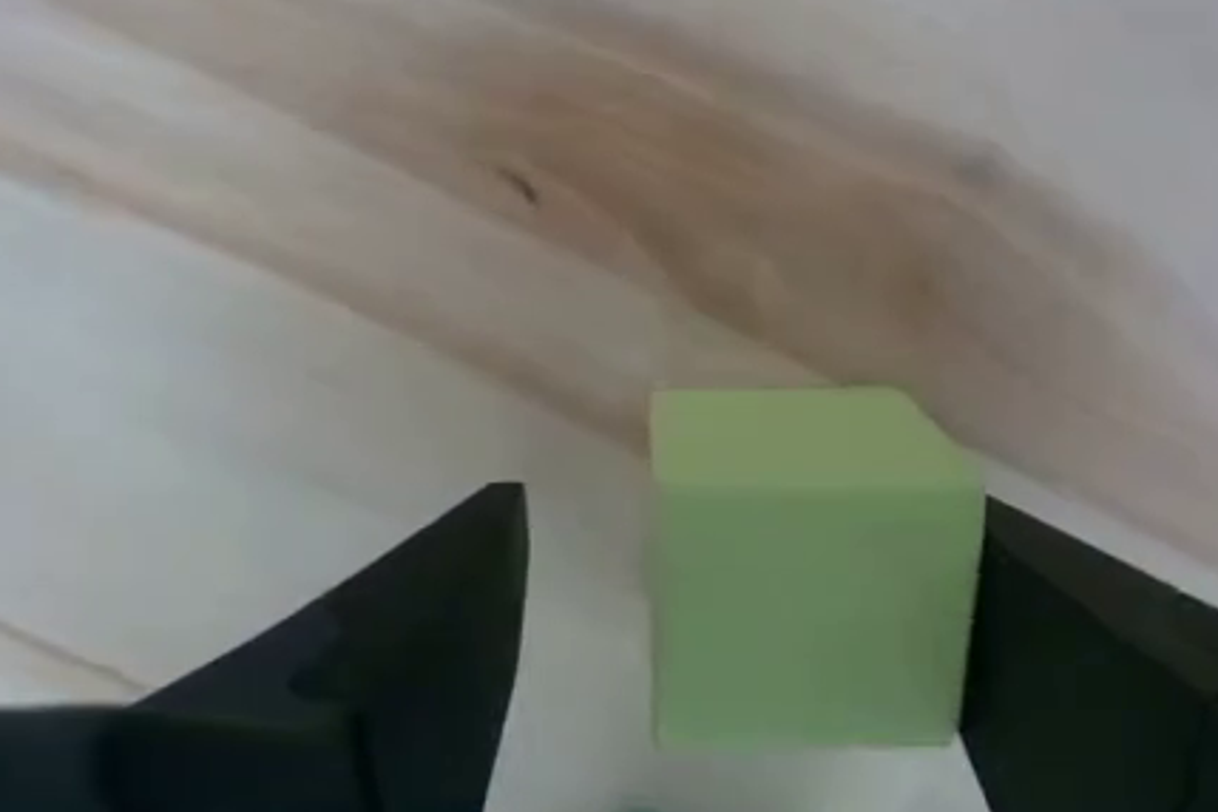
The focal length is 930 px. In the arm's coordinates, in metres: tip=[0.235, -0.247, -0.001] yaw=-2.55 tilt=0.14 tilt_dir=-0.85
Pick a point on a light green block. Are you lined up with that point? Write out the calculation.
Light green block: pixel (821, 489)
Where the gripper would land: (724, 521)
Offset right in the picture ≈ 0.005 m
Offset up in the picture ≈ 0.013 m
Picture right, in the arm's axes = (cos(yaw), sin(yaw)) = (cos(-2.55), sin(-2.55)) = (-0.830, -0.558)
Picture up, in the arm's axes = (-sin(yaw), cos(yaw)) = (0.558, -0.830)
Move = offset right × picture right + offset up × picture up = 0.005 × (-0.830, -0.558) + 0.013 × (0.558, -0.830) = (0.003, -0.014) m
Target = tip + move = (0.235, -0.247) + (0.003, -0.014) = (0.238, -0.261) m
Length of the move = √(0.003² + (-0.014)²) = 0.014 m
Lined up (within 0.02 m)? 0.014 < 0.02, so yes
